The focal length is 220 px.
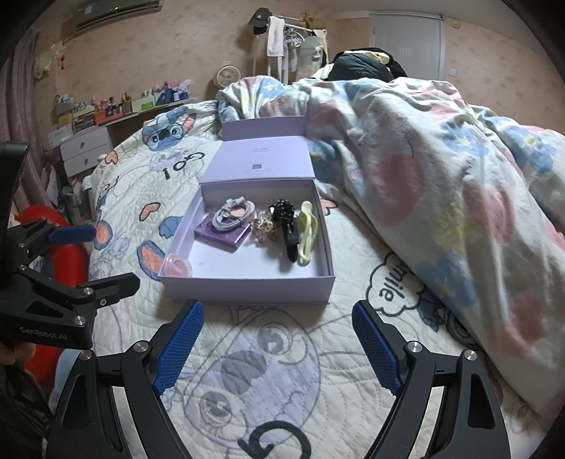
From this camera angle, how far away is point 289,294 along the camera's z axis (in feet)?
0.858

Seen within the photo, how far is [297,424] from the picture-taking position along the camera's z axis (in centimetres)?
17.1

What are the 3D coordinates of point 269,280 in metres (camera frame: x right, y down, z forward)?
(-0.010, 0.043, 0.240)

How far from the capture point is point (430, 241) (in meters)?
0.252

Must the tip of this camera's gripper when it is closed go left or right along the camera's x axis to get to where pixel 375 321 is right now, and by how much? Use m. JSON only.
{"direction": "right", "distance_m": 0.044}

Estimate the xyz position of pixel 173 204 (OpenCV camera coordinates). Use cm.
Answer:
(-23.4, -8.2, 44.2)

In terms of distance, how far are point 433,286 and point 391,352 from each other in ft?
0.865

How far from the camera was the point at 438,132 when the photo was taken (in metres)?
0.252

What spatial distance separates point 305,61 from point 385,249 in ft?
6.099

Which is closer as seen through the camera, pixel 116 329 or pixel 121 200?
pixel 116 329

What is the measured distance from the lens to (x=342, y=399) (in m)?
0.189

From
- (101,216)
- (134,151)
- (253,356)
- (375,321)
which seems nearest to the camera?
(375,321)

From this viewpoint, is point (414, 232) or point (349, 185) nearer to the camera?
point (414, 232)

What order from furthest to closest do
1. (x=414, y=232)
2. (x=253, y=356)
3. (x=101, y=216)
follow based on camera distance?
(x=101, y=216) > (x=414, y=232) > (x=253, y=356)

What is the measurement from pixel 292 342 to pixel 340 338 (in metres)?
0.059

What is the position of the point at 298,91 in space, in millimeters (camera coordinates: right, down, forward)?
(62, -464, 556)

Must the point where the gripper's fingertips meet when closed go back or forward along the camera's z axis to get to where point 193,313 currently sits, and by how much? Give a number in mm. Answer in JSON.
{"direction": "back", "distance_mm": 34}

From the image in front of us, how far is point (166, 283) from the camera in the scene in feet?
0.832

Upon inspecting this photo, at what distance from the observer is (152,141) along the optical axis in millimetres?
686

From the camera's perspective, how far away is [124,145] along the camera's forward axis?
586 mm

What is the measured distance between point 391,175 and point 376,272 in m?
0.160

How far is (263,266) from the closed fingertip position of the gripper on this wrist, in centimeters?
19.3

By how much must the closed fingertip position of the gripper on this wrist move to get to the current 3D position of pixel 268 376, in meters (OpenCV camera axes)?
(-0.012, 0.117, 0.085)

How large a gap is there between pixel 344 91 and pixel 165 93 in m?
1.423

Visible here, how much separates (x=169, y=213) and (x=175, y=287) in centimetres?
22.1

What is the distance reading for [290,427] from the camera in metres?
0.168

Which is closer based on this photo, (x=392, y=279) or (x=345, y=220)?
(x=392, y=279)
